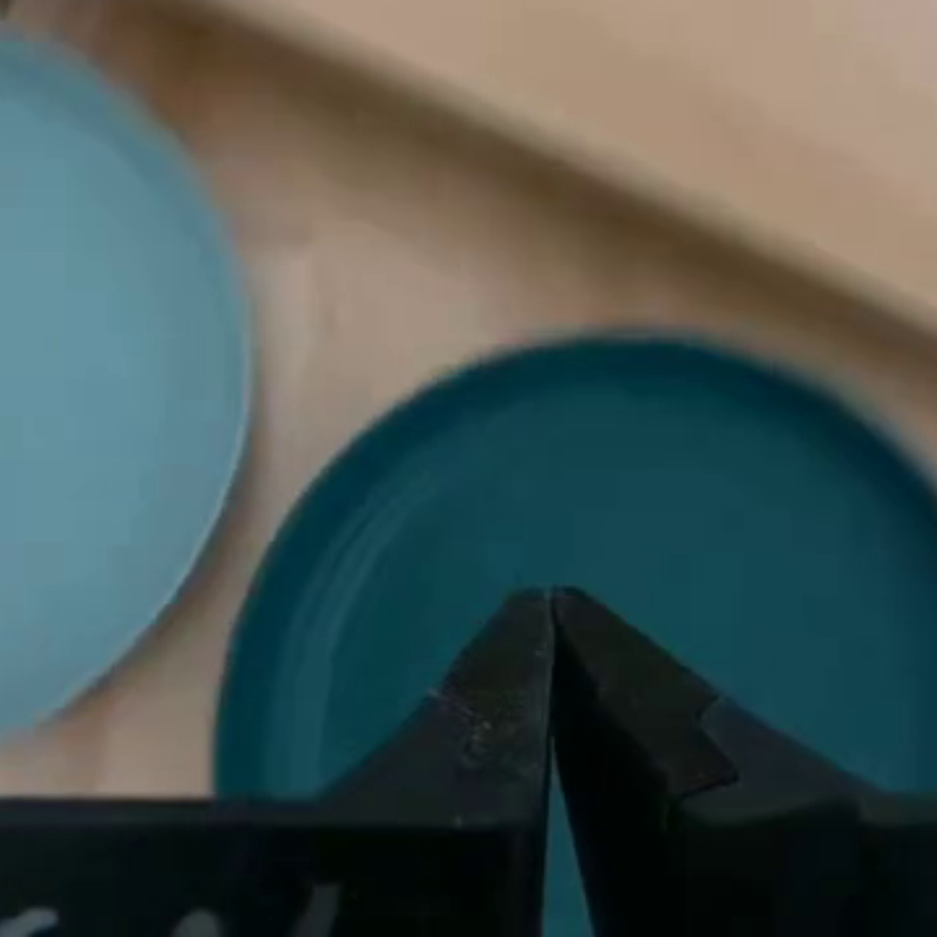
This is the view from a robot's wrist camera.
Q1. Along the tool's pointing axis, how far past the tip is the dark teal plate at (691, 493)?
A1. Looks like 0.12 m.

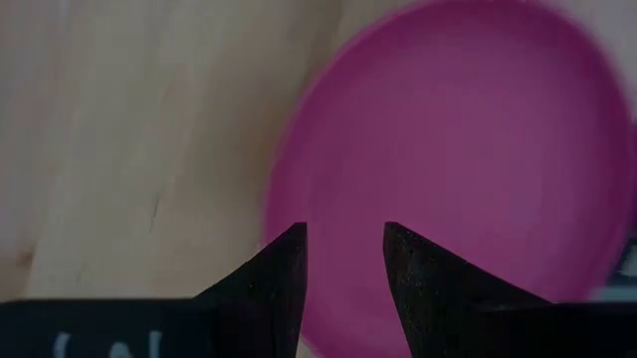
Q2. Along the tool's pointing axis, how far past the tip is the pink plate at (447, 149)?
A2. Looks like 0.07 m.

